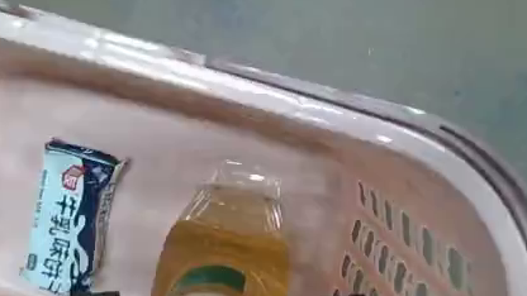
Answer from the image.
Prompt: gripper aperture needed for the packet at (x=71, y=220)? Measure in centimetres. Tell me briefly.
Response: 4.2 centimetres, roughly.

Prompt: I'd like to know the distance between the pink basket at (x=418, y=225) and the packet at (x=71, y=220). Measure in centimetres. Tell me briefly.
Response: Approximately 19.5 centimetres.

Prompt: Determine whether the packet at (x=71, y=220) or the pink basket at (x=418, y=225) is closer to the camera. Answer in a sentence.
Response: The pink basket is nearer the lens.

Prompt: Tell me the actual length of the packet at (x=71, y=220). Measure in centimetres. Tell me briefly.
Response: Maybe 8.8 centimetres.

